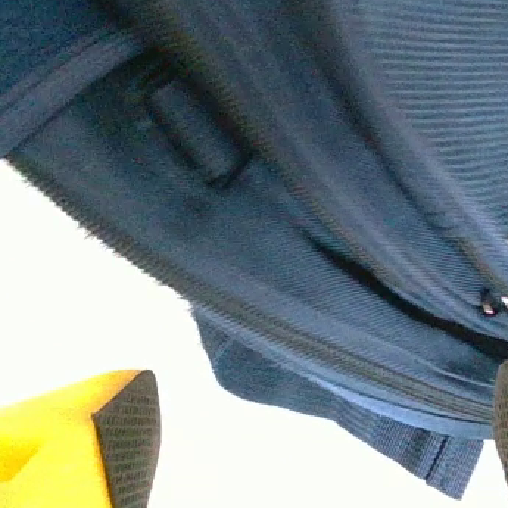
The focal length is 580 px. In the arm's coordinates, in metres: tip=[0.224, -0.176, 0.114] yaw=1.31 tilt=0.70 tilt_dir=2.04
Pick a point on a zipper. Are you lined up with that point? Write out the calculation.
Zipper: pixel (234, 312)
Where the gripper would land if lowered vertically: (215, 326)
Offset right in the picture ~ 0.003 m
Offset up in the picture ~ 0.003 m
Picture right, in the arm's axes = (cos(yaw), sin(yaw)) = (cos(1.31), sin(1.31)) = (0.258, 0.966)
Picture up, in the arm's axes = (-sin(yaw), cos(yaw)) = (-0.966, 0.258)
Move = offset right * picture right + offset up * picture up = 0.003 * (0.258, 0.966) + 0.003 * (-0.966, 0.258) = (-0.002, 0.004) m
Goal = tip + move = (0.224, -0.176) + (-0.002, 0.004) = (0.222, -0.172) m
Distance to move = sqrt((-0.002)**2 + 0.004**2) = 0.004 m
Lined up (within 0.02 m)? 0.004 < 0.02, so yes
